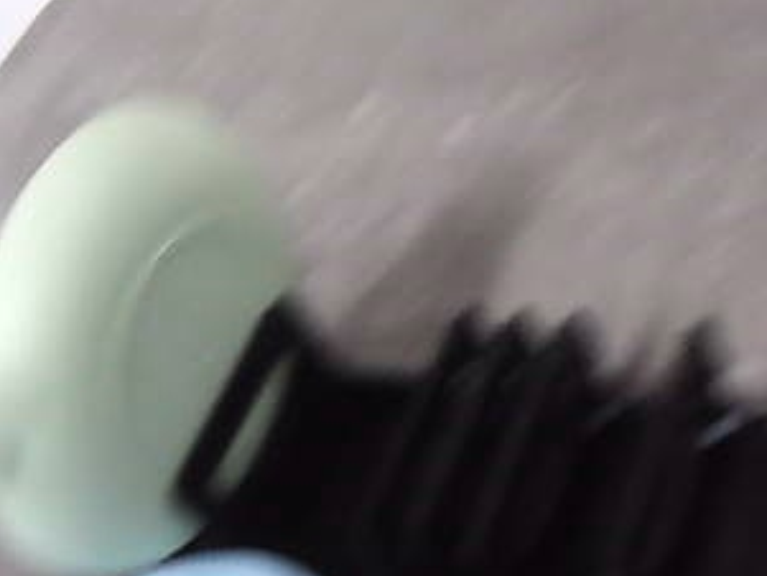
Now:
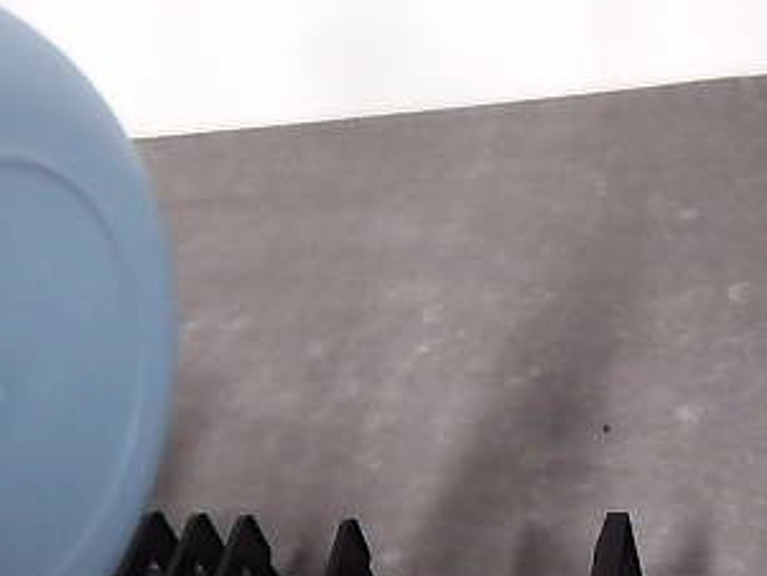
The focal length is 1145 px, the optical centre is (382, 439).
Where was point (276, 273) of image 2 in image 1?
[615, 33]
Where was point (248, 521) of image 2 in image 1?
[586, 317]
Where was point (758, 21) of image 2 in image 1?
out of view
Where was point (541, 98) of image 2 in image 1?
out of view
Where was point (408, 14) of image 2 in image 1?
out of view
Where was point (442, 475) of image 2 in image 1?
out of view
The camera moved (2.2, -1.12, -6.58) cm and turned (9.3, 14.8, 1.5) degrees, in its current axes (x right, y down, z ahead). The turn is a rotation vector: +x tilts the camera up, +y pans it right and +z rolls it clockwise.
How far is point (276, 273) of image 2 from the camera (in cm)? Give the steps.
In image 1: (615, 33)
Lens distortion: small
Without the rotation = (615, 33) rotated by (-9.3, -14.8, -1.5) degrees = (304, 237)
Parallax in y = 237 - 273 = -36 px
Pixels from centre = 237 - 439 = -202 px
Depth = (focal length * move down - pixels from centre * move ahead) / parallax = (1145 * (-1.12) - (-202) * (-6.58)) / (-36) = (-1282.4 - 1329.16) / (-36) = -2611.56 / (-36) = 72.5 cm
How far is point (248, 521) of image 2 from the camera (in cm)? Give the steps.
In image 1: (586, 317)
Lens distortion: small
Without the rotation = (586, 317) rotated by (-9.3, -14.8, -1.5) degrees = (286, 503)
Parallax in x = 286 - 248 = 38 px
Pixels from centre = 286 - 382 = -96 px
Depth = (focal length * move right - pixels from centre * move ahead) / parallax = (1145 * 2.2 - (-96) * (-6.58)) / 38 = (2519 - 631.68) / 38 = 1887.32 / 38 = 49.7 cm
